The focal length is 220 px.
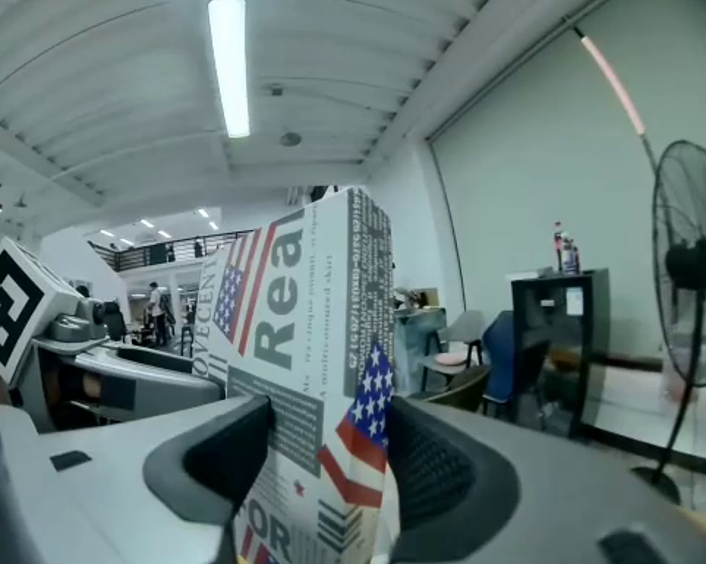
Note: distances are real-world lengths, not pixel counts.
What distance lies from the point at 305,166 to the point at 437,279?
2172 millimetres

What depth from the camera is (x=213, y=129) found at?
1488mm

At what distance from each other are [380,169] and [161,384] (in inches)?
124.09

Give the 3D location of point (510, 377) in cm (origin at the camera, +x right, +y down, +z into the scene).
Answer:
(93.8, 54.3, 112.0)

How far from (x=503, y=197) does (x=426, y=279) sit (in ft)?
3.493

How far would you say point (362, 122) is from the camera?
7.023 feet

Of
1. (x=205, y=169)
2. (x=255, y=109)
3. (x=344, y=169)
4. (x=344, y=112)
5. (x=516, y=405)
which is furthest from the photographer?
(x=344, y=169)

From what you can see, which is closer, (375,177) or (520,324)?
(520,324)

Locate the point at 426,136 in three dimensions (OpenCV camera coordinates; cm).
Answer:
(81.6, -153.7, 211.5)

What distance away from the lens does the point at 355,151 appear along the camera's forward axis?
268.9cm

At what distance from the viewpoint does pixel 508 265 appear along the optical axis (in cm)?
164.7

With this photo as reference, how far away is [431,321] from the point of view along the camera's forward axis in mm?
1981

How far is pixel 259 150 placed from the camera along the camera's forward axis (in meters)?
2.211

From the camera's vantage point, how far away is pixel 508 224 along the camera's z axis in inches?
62.42

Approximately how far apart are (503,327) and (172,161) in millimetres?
3479

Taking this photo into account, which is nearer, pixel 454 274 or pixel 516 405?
pixel 516 405

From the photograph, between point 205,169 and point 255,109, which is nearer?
point 255,109

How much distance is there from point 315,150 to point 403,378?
2.740m

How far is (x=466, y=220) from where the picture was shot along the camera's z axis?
77.70 inches

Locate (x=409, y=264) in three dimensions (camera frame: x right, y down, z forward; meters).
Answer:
(0.656, -0.205, 2.565)

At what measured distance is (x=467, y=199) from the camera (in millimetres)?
1906

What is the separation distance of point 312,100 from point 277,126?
469mm

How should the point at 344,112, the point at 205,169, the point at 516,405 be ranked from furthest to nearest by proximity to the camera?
the point at 205,169
the point at 344,112
the point at 516,405
